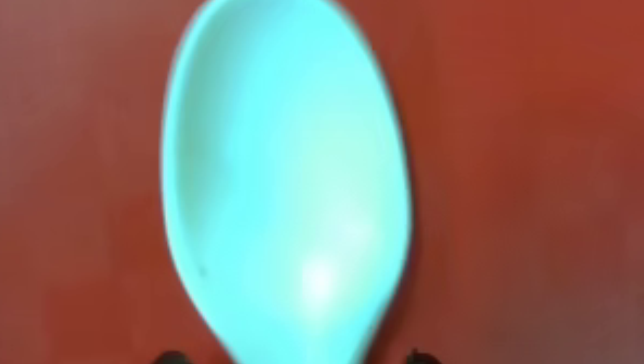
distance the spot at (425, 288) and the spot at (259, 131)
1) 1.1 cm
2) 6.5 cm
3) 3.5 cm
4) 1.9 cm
3
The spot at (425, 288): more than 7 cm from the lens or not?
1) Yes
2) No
1
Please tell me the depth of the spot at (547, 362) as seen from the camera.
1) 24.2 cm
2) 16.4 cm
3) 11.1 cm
3
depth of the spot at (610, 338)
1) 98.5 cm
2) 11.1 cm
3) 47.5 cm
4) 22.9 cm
2
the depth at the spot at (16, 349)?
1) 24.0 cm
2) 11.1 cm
2
